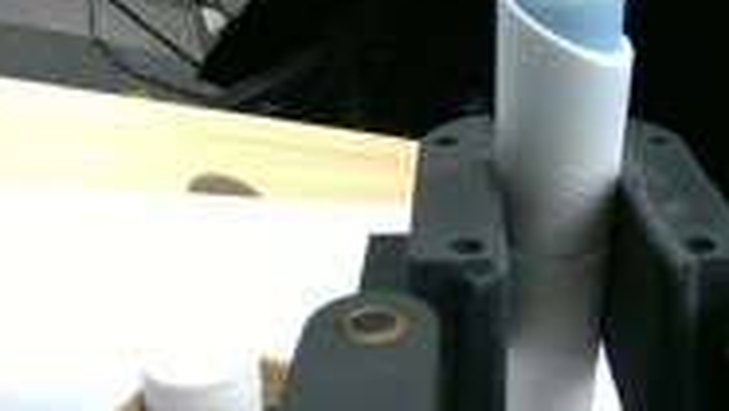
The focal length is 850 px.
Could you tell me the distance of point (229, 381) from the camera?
0.194 metres

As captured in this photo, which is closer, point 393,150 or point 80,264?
point 80,264

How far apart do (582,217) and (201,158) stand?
400 millimetres

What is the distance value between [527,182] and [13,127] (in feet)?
1.225

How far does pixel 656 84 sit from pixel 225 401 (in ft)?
3.571

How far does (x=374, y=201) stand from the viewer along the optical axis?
53.9 cm

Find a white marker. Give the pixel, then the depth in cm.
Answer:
(558, 170), 9.0 cm

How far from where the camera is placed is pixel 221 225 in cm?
41.2

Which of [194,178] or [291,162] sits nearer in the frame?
[194,178]

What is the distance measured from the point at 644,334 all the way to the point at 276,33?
146.5cm

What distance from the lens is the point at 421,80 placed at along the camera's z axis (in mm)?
1400

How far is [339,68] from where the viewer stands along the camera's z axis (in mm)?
1394

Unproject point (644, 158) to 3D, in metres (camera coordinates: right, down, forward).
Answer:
(0.033, -0.006, 0.097)

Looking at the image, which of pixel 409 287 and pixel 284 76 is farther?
pixel 284 76

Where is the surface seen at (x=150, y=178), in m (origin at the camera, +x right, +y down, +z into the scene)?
(-0.104, -0.015, 0.440)

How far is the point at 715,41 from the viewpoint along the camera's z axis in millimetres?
1106

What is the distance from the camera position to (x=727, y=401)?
0.255ft

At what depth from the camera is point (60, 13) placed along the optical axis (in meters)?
1.799
